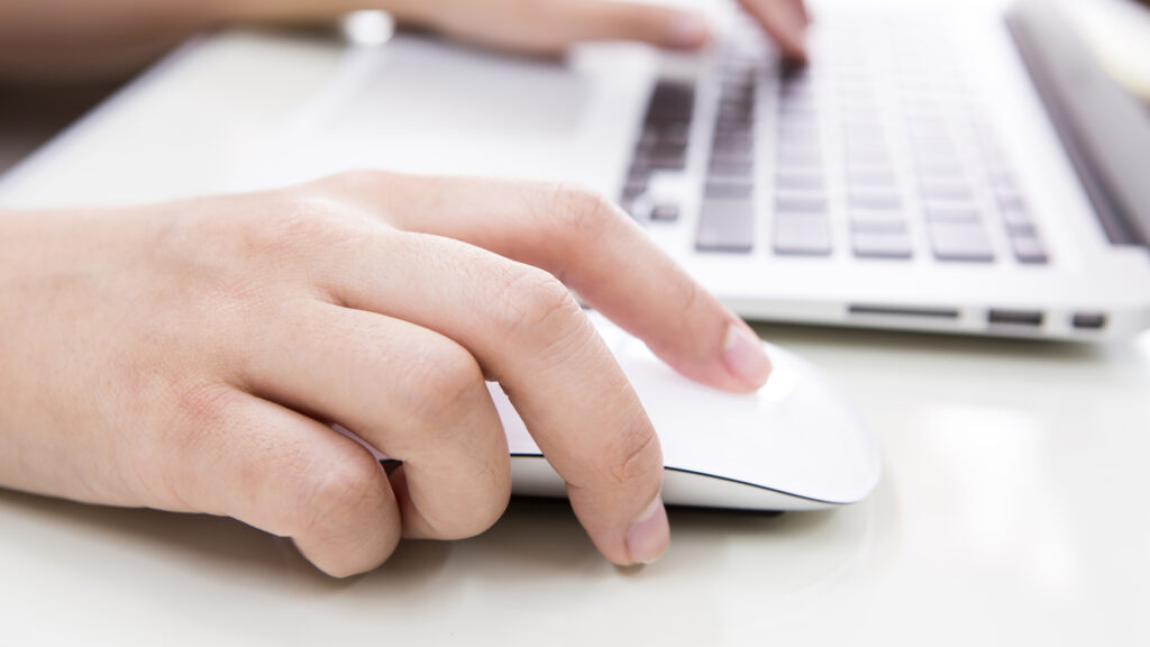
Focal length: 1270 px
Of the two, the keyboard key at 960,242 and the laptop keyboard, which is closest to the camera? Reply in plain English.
The keyboard key is closer.

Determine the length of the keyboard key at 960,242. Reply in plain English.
It's 1.6cm long.

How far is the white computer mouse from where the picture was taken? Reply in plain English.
Roughly 25.9cm from the viewpoint.

